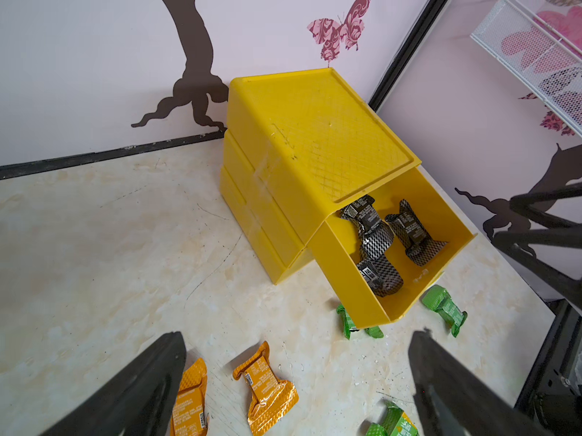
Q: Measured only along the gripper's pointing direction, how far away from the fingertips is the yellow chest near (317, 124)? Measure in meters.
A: 0.256 m
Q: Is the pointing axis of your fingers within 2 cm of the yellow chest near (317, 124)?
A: No
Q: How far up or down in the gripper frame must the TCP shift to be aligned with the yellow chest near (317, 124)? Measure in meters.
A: Up by 0.038 m
